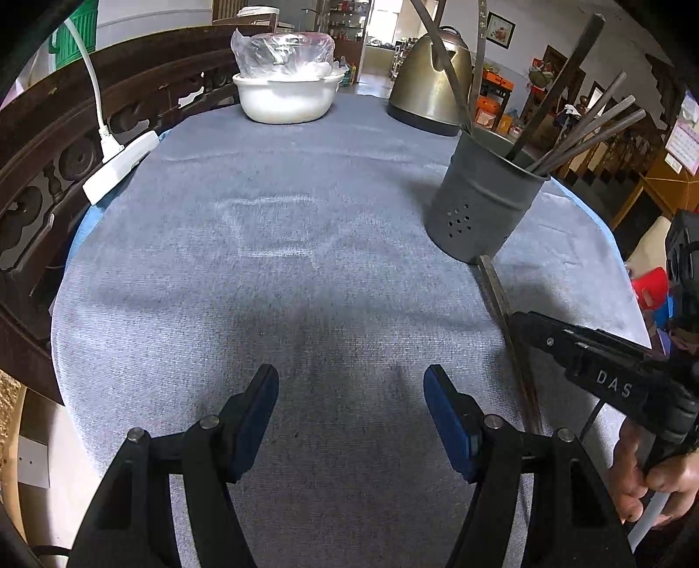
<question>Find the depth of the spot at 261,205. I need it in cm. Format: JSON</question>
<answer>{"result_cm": 21.8}</answer>
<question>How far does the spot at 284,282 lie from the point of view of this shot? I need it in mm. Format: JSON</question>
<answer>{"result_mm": 175}</answer>
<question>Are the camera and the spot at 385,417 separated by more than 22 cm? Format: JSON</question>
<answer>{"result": false}</answer>
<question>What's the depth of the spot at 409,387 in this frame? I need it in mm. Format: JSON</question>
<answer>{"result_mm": 147}</answer>
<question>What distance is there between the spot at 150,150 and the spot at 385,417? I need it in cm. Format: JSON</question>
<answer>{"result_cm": 42.4}</answer>
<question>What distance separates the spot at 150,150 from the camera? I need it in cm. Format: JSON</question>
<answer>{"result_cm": 25.5}</answer>
